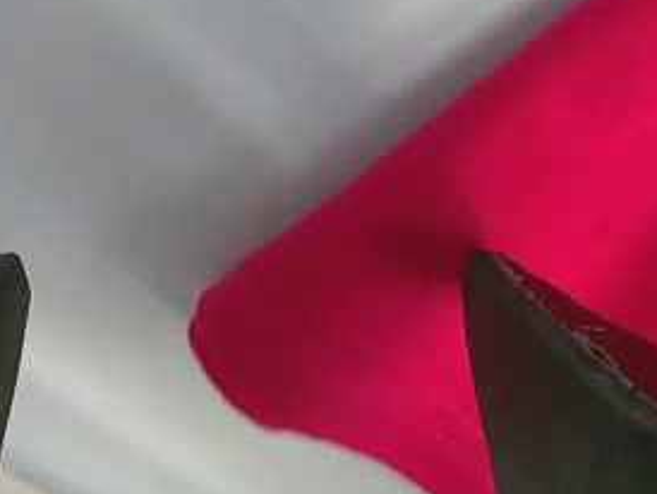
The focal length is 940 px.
[INFO] the point at <298, 101> depth from viewpoint: 150 mm.
[INFO] the point at <176, 392> ↔ the point at <298, 101> distance: 81 mm.
[INFO] camera proximity the point at <13, 344> vs the point at <176, 392>: The point at <13, 344>.
[INFO] more distant: the point at <56, 70> or the point at <288, 406>: The point at <288, 406>.
